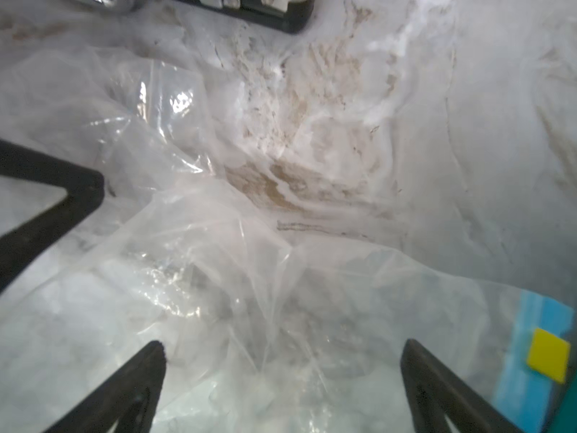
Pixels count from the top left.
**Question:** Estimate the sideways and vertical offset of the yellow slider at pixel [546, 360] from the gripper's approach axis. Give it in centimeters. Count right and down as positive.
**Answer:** [+14.7, +4.1]

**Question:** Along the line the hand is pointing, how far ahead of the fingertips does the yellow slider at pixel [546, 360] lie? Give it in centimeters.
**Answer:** 2.6

